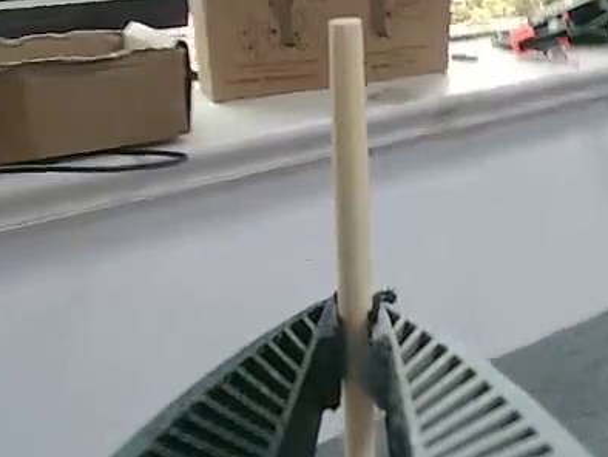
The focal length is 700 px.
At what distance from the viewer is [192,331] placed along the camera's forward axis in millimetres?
476

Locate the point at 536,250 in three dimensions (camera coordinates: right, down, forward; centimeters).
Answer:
(20.9, 2.0, 61.3)

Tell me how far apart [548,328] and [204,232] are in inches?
14.54

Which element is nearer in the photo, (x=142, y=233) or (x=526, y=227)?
(x=142, y=233)

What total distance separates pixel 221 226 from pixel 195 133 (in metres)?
0.065

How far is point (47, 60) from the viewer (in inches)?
14.27

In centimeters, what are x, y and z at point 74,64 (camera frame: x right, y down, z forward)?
(-11.6, -8.4, 36.5)

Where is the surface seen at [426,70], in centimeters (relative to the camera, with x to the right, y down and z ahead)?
(9.9, -12.8, 55.6)

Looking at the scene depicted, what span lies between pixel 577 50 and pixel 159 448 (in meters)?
0.625

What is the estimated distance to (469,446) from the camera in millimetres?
92

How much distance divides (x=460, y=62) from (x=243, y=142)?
0.273m

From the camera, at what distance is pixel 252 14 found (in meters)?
0.481

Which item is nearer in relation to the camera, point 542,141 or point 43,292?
point 43,292

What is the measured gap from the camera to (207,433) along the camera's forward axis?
9.9 cm

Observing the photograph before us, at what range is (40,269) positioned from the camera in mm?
416

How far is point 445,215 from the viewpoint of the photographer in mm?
549

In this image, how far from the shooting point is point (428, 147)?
51.9 centimetres

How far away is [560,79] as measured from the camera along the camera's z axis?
1.799 feet

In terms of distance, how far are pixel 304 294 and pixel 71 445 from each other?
0.582 ft

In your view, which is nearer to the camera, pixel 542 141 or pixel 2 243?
pixel 2 243

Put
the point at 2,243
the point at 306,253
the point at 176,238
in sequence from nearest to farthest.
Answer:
the point at 2,243 → the point at 176,238 → the point at 306,253

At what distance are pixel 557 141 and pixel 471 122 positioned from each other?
0.105 meters

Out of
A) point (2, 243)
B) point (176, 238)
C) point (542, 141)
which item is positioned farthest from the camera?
point (542, 141)
